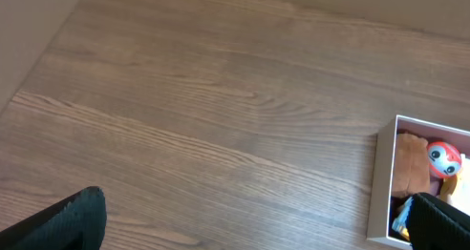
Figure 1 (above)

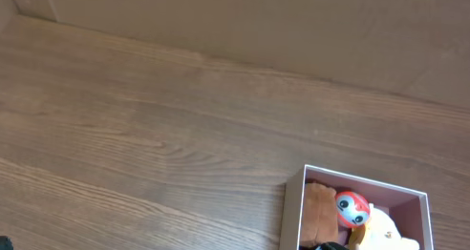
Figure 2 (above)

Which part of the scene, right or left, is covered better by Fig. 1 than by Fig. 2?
Left.
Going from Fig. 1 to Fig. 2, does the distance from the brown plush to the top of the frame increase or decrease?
Increase.
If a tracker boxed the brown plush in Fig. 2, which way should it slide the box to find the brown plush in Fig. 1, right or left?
Right.
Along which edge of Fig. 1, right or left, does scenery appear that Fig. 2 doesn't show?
Left.
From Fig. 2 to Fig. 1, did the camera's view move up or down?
Down.
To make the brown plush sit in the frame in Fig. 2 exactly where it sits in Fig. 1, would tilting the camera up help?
No.
